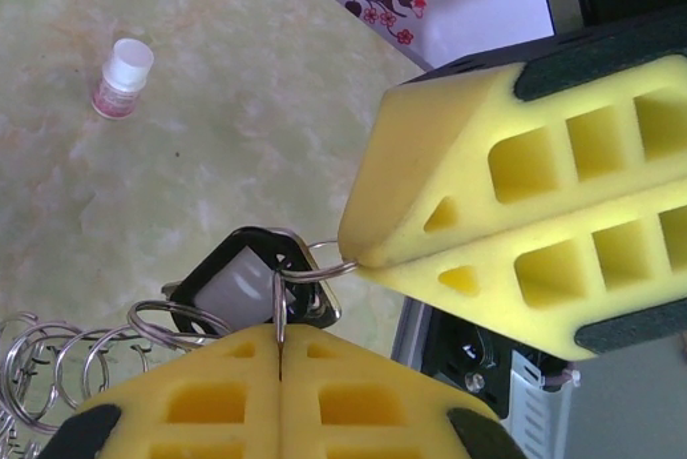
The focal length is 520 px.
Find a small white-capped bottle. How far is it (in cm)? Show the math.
Location: (120, 87)
Opposite edges: (102, 70), (143, 88)
Span in the image = √((143 - 102)² + (88 - 70)²) = 45 px
True span ≈ 2.7 cm
Depth = focal length · true span / span in the image = 520 · 2.7 / 45 = 31.2 cm
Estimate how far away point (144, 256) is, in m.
0.305
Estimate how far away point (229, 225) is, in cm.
34.9
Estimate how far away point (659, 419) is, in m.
0.462
